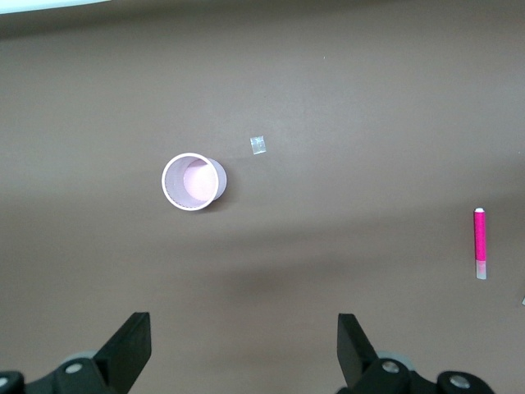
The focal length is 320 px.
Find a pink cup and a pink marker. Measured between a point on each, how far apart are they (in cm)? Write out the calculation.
Pink cup: pixel (193, 183), depth ≈ 59.3 cm
Pink marker: pixel (480, 243), depth ≈ 57.9 cm
Difference in the image plane ≈ 54.1 cm
Depth difference = 59.3 − 57.9 = 1.4 cm
Distance = √(difference in the image plane² + depth difference²) = √(54.1² + 1.4²) = 54.1 cm
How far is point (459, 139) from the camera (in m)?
0.565
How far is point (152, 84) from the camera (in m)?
0.582
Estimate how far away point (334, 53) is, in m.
0.560
